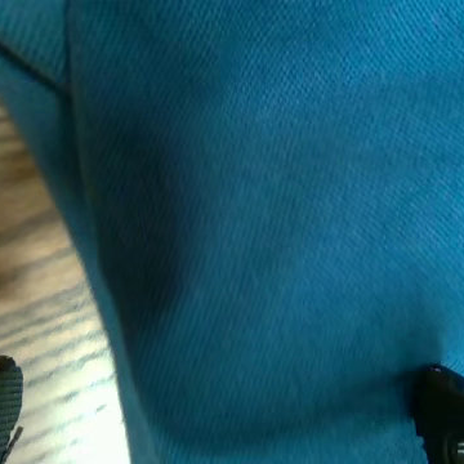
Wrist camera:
Operator: I need the approach-axis distance from the fingertips to the shirt at (324, 193).
Robot: 0.011 m
Operator: Find the left/right offset of the shirt at (324, 193) relative to the tips of the gripper.
a: left: 0.022 m
b: right: 0.022 m
Robot: b
Operator: How far above or below the gripper's pointing line does the shirt at (324, 193) sit in the in-hand camera?
a: down: 0.041 m
b: up: 0.041 m
Robot: b
